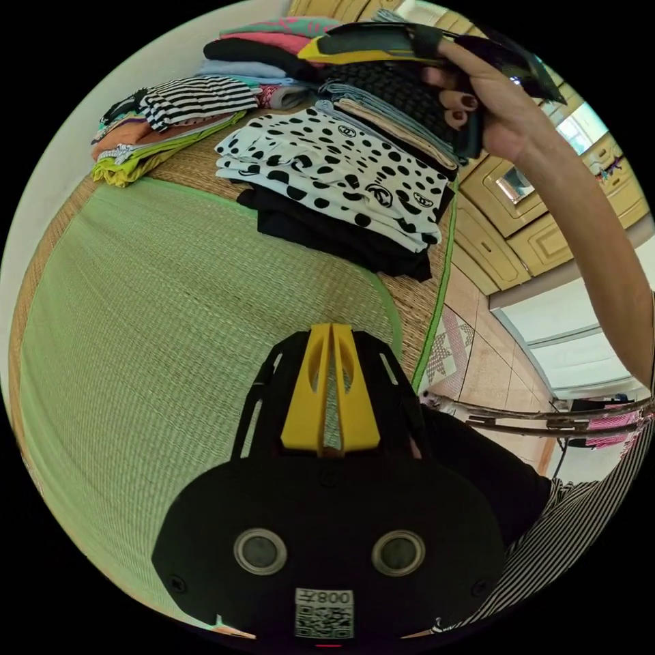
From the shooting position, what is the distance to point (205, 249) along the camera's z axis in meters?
0.13

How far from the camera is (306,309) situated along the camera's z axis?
0.469 ft
